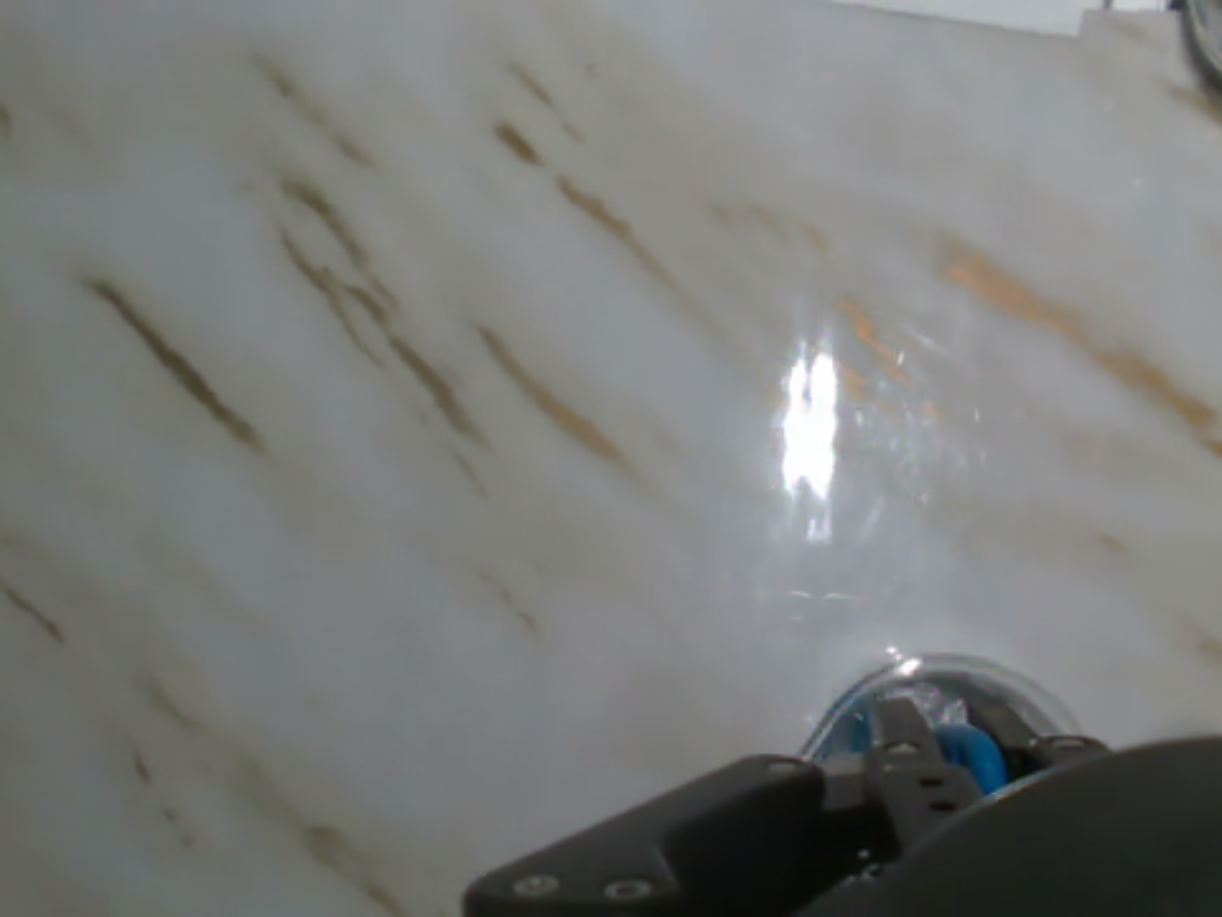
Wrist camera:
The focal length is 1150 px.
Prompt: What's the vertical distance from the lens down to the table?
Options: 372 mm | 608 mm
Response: 372 mm

